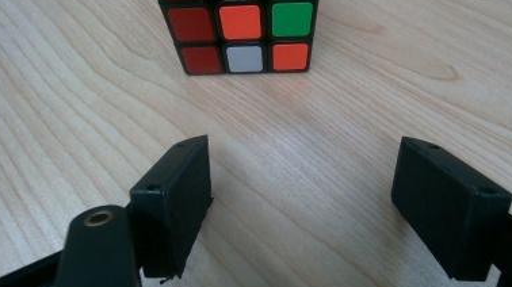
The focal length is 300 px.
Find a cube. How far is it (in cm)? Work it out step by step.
Position in the image: (240, 23)
Edge pixels: (169, 29), (313, 29)
Size in pixels = 313 - 169 = 144 px
Physical size ≈ 4.8 cm
Distance = focal length * physical size / size in pixels = 300 * 4.8 / 144 = 10.0 cm
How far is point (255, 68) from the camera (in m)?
0.128
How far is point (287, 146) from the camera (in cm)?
11.5
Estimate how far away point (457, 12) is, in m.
0.153
